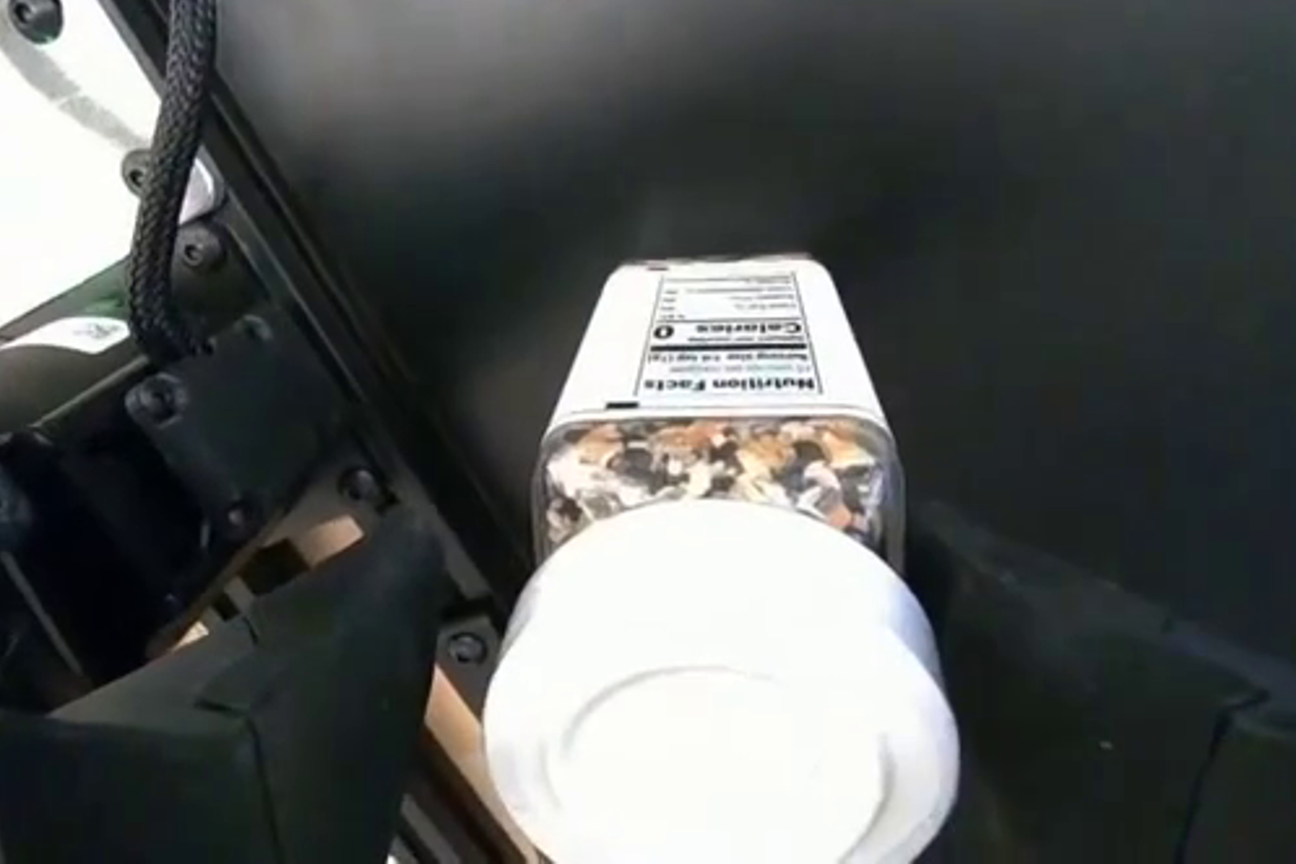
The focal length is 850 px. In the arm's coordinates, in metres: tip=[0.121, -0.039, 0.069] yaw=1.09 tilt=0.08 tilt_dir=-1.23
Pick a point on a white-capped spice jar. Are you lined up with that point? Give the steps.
White-capped spice jar: pixel (719, 719)
Where the gripper would land: (668, 551)
Gap right in the picture ≈ 0.003 m
Gap up in the picture ≈ 0.006 m (measured in the arm's xy plane; from this camera angle, the point appears below the landing spot)
Picture right, in the arm's axes = (cos(yaw), sin(yaw)) = (cos(1.09), sin(1.09)) = (0.462, 0.887)
Picture up, in the arm's axes = (-sin(yaw), cos(yaw)) = (-0.887, 0.462)
Move = gap right × picture right + gap up × picture up = 0.003 × (0.462, 0.887) + 0.006 × (-0.887, 0.462) = (-0.004, 0.005) m
Goal = tip + move = (0.121, -0.039) + (-0.004, 0.005) = (0.117, -0.034) m
Distance to move = √((-0.004)² + 0.005²) = 0.006 m
Lined up (within 0.02 m)? 0.006 < 0.02, so yes
